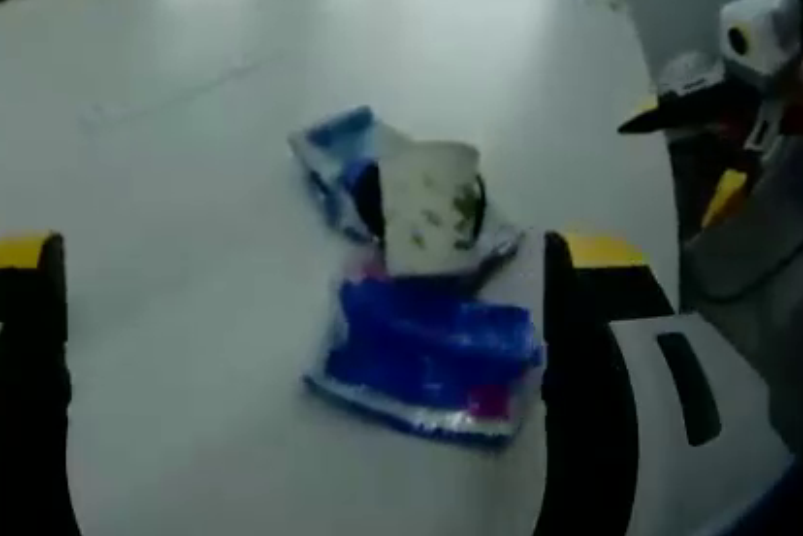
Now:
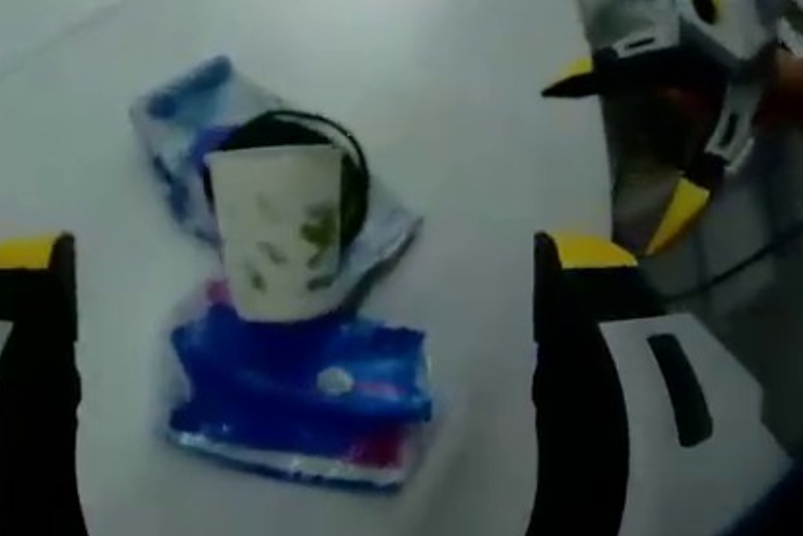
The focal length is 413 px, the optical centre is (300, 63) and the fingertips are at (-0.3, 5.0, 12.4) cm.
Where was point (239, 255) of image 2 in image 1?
[406, 220]
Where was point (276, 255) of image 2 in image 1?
[434, 219]
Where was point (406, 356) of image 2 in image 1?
[514, 327]
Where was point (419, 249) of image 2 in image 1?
[521, 258]
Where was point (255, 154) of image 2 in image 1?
[420, 146]
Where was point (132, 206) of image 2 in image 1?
[291, 211]
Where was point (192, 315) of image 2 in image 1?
[353, 280]
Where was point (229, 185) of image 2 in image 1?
[402, 167]
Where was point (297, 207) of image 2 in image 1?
[451, 185]
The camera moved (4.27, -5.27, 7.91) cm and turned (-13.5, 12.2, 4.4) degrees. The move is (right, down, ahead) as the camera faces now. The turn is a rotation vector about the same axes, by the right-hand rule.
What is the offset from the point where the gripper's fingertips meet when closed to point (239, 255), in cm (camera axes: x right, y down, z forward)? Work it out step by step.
Same point in image 1: (406, 220)
Lens distortion: noticeable, but triangulation still works here
Without the rotation = (406, 220) rotated by (13.5, -12.2, -4.4) degrees = (319, 108)
Disparity in y = 108 - 255 = -147 px
Pixels from centre = 108 - 63 = 45 px
Depth = (focal length * move down - pixels from centre * move ahead) / disparity = (413 * (-5.27) - 45 * 7.91) / (-147) = (-2176.51 - 355.95) / (-147) = -2532.46 / (-147) = 17.2 cm
Right of the camera ~ -2.8 cm
Down from the camera ~ 8.6 cm
From the fingertips = (right, down, depth) - fingertips = (-2.8, 8.6, 17.2) - (-0.3, 5.0, 12.4) = (-2.5, 3.6, 4.8) cm
Would the fingertips close on that exact spot? no
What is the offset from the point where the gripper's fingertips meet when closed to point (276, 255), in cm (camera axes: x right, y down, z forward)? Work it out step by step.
Same point in image 1: (434, 219)
Lens distortion: noticeable, but triangulation still works here
Without the rotation = (434, 219) rotated by (13.5, -12.2, -4.4) degrees = (344, 104)
Disparity in y = 104 - 255 = -151 px
Pixels from centre = 104 - 63 = 41 px
Depth = (focal length * move down - pixels from centre * move ahead) / disparity = (413 * (-5.27) - 41 * 7.91) / (-151) = (-2176.51 - 324.31) / (-151) = -2500.82 / (-151) = 16.6 cm
Right of the camera ~ -1.1 cm
Down from the camera ~ 8.3 cm
From the fingertips = (right, down, depth) - fingertips = (-1.1, 8.3, 16.6) - (-0.3, 5.0, 12.4) = (-0.8, 3.3, 4.2) cm
Would the fingertips close on that exact spot? no
